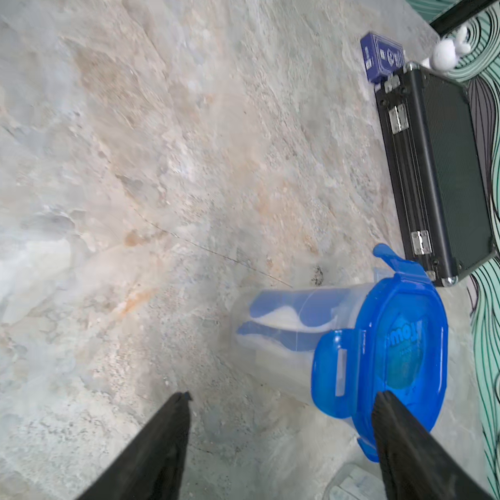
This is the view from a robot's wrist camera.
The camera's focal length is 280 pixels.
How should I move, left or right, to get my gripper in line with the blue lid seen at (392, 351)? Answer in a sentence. In the photo, the blue lid seen at (392, 351) is found to the right of the gripper.
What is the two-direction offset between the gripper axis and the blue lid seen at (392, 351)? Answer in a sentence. The sideways and vertical offset from the gripper's axis to the blue lid seen at (392, 351) is 59 mm to the right and 22 mm down.
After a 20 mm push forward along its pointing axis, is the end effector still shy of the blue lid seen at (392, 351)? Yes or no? Yes.
